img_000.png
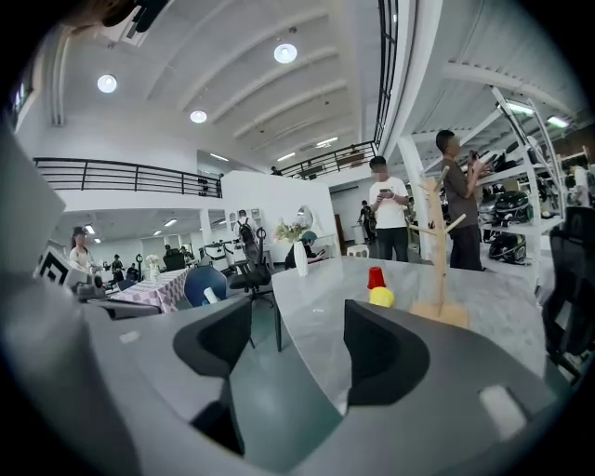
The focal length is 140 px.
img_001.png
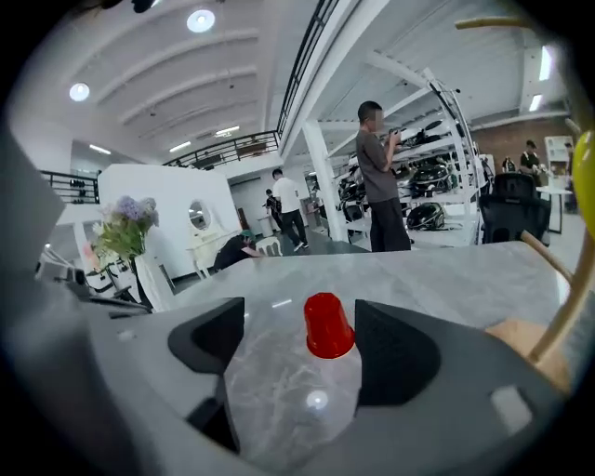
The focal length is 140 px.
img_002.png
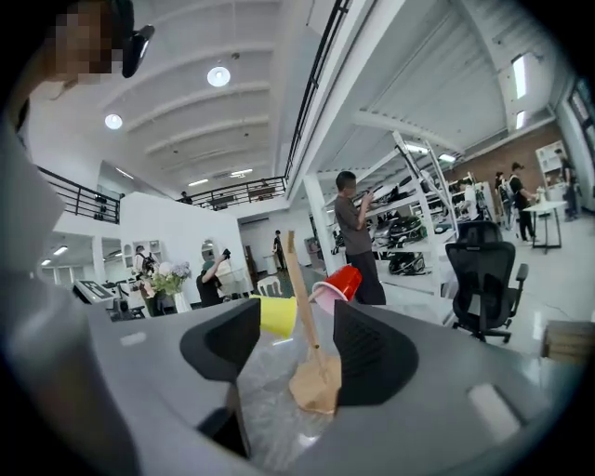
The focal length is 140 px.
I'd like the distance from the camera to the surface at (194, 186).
I'd estimate 6.79 meters.
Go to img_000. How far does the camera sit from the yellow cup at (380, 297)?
Approximately 0.33 meters.
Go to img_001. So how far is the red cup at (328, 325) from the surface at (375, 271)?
0.23 meters or so.
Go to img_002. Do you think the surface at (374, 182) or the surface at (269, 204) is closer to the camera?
The surface at (374, 182) sits closer.
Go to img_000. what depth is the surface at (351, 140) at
That's 7.09 meters.
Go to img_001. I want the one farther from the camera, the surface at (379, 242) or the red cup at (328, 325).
Farther: the surface at (379, 242)
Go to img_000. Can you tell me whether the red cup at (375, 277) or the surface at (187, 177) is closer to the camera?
The red cup at (375, 277) is nearer the lens.
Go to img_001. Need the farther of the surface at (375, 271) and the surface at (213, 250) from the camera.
The surface at (213, 250) lies farther out.
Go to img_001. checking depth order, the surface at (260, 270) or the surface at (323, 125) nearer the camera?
The surface at (260, 270) is in front.
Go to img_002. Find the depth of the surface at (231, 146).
Looks like 5.59 meters.
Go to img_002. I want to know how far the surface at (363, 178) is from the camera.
Depth: 1.49 meters.
